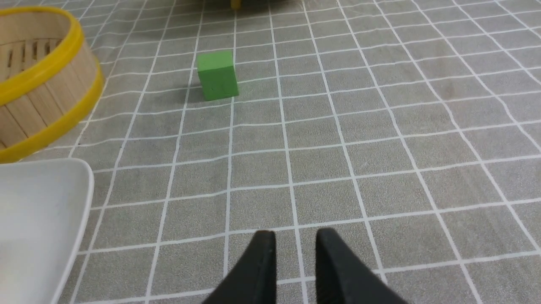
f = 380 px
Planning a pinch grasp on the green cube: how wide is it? Around 3.5 cm, I'd say.
